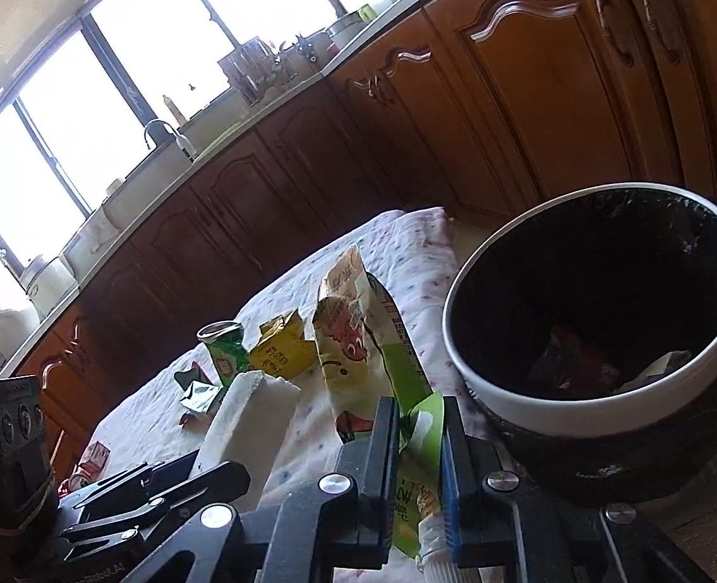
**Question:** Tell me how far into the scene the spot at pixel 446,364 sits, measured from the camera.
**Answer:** 27.0cm

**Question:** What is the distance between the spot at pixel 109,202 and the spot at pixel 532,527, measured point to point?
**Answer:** 242.7cm

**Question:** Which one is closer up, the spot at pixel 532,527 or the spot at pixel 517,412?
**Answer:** The spot at pixel 532,527

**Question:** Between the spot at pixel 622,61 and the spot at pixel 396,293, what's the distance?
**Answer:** 45.1cm

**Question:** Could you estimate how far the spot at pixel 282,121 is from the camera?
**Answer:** 154.6cm

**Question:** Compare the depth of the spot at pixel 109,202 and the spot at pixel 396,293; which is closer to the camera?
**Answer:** The spot at pixel 396,293

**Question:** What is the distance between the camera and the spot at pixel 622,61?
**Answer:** 37.5cm

